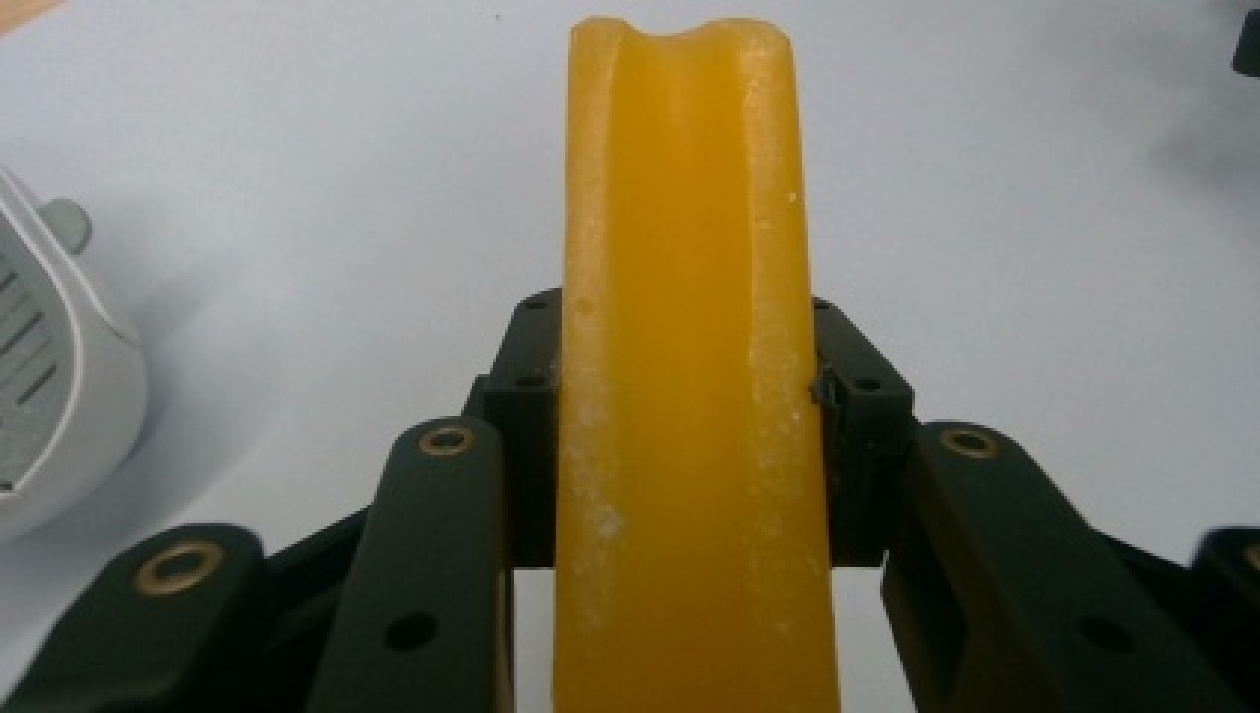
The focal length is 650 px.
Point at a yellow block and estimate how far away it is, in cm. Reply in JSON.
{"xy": [693, 571], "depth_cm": 7.3}
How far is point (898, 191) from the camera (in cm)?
25.1
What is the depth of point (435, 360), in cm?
22.3
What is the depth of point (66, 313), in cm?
16.9
